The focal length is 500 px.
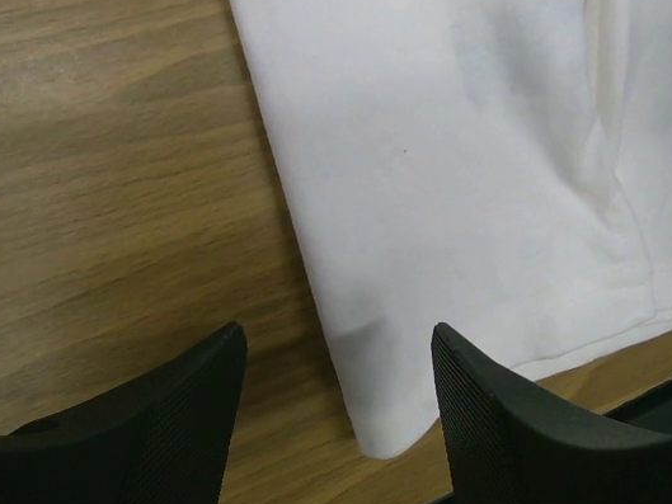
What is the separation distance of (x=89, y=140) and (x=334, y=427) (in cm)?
12.3

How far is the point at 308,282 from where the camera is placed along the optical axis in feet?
0.544

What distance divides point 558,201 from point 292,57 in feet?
0.359

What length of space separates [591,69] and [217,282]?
151 mm

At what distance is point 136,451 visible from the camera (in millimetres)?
77

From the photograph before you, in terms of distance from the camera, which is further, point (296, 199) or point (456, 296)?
point (456, 296)

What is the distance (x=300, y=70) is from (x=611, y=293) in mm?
145

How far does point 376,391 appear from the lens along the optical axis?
16.9 centimetres

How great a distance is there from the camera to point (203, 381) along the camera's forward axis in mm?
108

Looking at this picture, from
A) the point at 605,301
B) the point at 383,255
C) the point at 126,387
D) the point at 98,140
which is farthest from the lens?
the point at 605,301

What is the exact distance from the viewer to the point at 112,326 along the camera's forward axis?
14.8 cm

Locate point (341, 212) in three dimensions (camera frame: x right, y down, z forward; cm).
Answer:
(0.2, -1.3, 16.0)

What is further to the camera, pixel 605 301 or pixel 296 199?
pixel 605 301

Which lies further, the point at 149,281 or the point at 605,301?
the point at 605,301

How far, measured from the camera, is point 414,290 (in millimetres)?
175

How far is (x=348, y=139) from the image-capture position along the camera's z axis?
0.517ft

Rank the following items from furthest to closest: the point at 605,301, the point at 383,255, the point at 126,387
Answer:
the point at 605,301
the point at 383,255
the point at 126,387

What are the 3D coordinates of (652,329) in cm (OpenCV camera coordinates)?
(14.5, 3.5, 22.0)

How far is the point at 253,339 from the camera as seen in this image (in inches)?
6.44

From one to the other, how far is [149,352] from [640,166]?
199 mm

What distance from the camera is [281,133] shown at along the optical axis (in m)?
0.150

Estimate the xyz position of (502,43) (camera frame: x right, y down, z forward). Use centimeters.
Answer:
(5.6, -7.0, 16.6)

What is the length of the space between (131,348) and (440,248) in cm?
10.6
